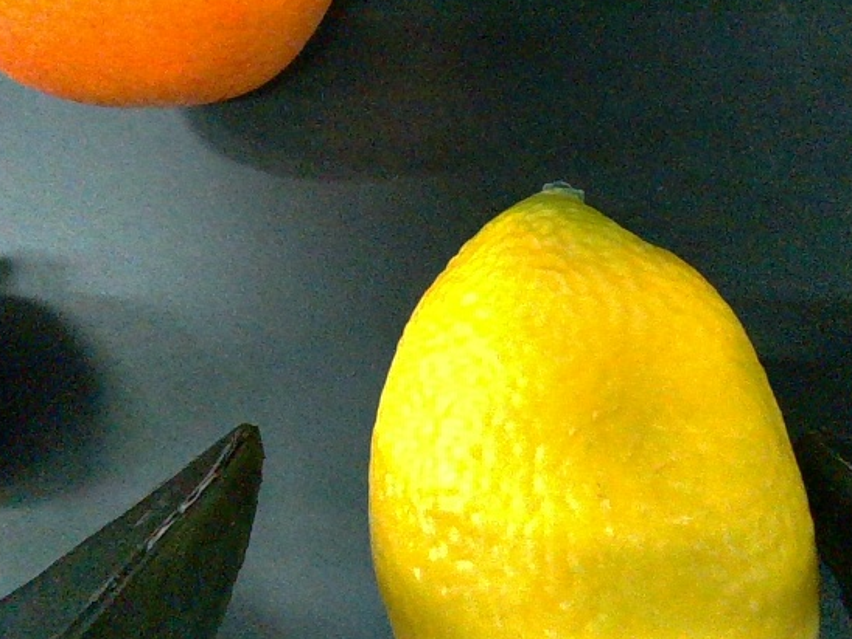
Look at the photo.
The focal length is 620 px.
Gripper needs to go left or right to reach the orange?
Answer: left
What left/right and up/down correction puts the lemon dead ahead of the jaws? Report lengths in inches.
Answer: 0.2 inches right; 0.9 inches up
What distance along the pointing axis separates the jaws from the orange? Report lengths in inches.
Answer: 1.1 inches
